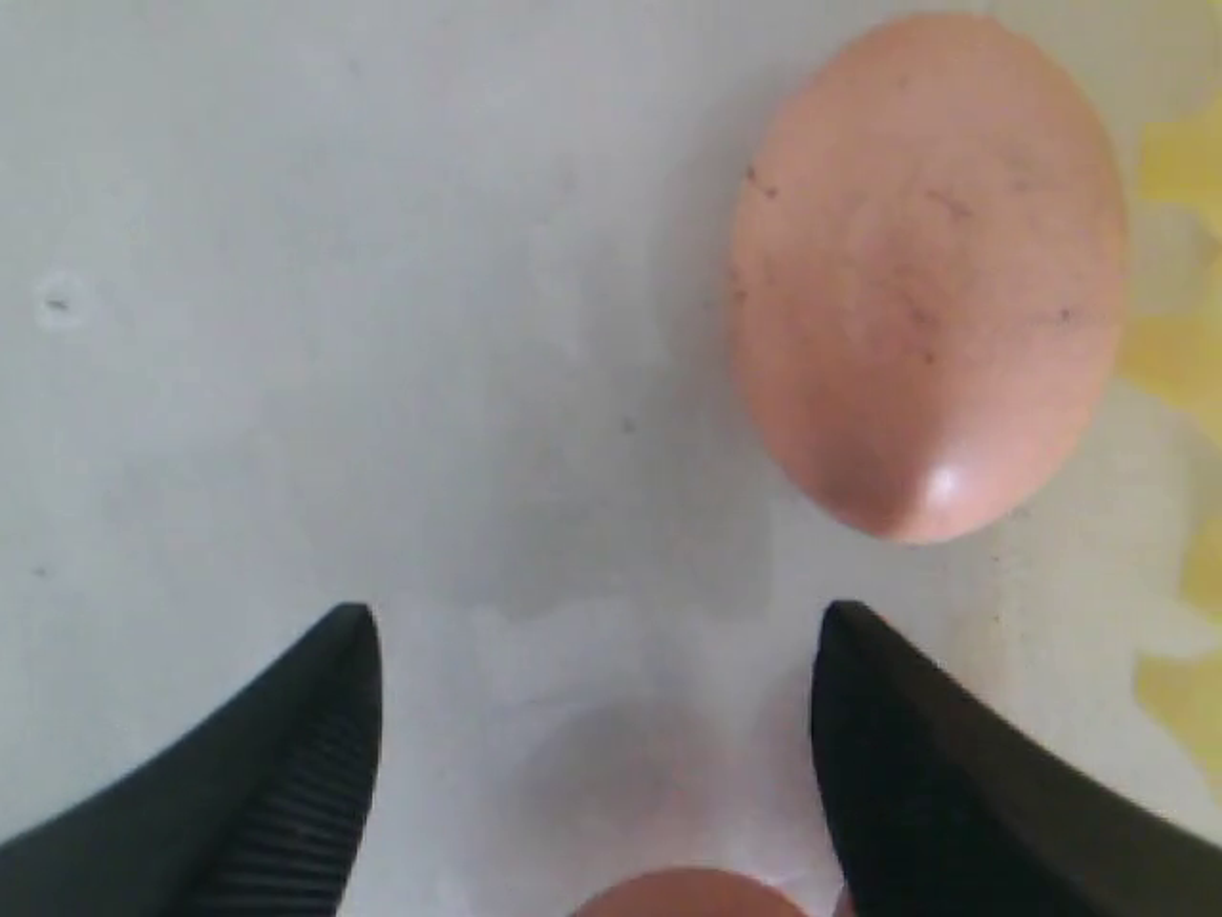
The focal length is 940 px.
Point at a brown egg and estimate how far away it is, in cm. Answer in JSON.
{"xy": [930, 243], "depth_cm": 9.9}
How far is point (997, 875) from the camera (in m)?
0.073
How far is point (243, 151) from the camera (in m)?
0.122
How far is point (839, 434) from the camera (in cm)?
10.5
